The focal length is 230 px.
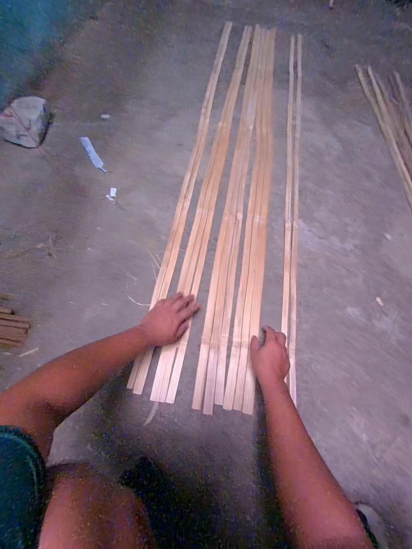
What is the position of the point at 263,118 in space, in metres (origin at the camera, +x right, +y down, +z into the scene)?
(0.240, -0.655, 0.963)

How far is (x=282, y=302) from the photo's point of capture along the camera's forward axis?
0.66 meters

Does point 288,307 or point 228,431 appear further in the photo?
point 288,307

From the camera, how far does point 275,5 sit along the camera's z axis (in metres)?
1.30

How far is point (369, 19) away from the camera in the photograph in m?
1.22

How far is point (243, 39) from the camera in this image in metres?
1.19

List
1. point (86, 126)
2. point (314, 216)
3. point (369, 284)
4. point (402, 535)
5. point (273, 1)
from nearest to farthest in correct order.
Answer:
point (402, 535)
point (369, 284)
point (314, 216)
point (86, 126)
point (273, 1)

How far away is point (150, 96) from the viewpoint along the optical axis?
0.99 metres

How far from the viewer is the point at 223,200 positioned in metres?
0.79

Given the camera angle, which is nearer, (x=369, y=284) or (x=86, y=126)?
(x=369, y=284)

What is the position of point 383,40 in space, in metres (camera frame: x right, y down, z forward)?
(0.918, -1.208, 1.186)

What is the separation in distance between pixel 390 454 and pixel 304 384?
0.779 ft

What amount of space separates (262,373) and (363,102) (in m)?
1.27

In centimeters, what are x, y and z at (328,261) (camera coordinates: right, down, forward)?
(39.1, -4.3, 73.1)

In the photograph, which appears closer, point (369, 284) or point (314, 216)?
point (369, 284)

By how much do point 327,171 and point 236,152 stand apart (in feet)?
1.19

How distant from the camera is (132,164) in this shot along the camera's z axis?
88.2 centimetres

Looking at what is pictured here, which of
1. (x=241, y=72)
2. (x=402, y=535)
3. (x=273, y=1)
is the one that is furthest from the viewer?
(x=273, y=1)

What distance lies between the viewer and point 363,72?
1106mm

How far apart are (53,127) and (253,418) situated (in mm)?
1147

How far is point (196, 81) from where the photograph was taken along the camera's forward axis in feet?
3.40

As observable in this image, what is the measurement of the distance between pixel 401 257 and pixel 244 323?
56.3 cm

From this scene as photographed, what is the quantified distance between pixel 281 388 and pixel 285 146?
0.87 m
